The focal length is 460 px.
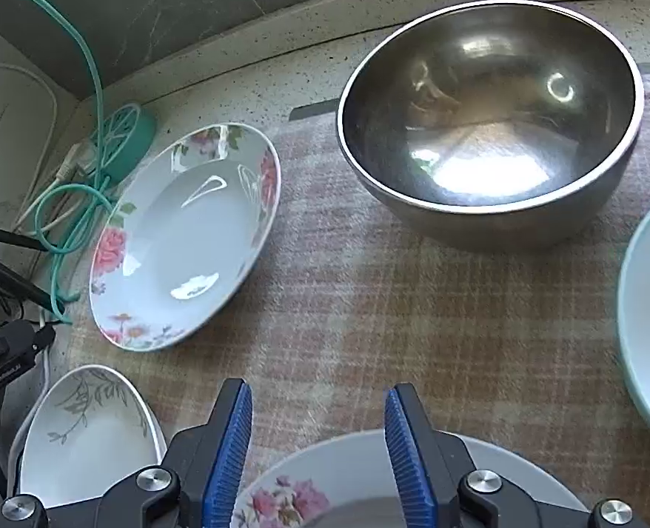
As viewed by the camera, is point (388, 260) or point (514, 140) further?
point (388, 260)

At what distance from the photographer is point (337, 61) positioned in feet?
1.352

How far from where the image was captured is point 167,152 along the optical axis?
353mm

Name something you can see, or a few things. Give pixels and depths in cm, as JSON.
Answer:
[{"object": "rose plate", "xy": [181, 240], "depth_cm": 34.3}]

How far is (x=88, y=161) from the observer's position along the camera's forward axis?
18.92 inches

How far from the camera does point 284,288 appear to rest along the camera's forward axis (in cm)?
27.6

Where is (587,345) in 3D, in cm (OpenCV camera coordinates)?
(12.1, 3.6, 18.2)

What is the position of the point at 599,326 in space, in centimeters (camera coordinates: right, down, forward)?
(12.7, 2.8, 18.3)

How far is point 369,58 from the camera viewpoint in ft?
0.754

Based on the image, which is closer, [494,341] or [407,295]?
[494,341]

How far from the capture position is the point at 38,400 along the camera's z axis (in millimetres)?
395

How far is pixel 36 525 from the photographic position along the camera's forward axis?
0.190ft

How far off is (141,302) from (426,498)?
285 mm

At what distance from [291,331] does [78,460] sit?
212 millimetres

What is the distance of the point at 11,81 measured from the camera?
49.5 centimetres

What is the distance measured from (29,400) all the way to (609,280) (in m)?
0.537

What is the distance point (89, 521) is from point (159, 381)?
0.240 metres

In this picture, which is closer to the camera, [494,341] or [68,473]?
[494,341]
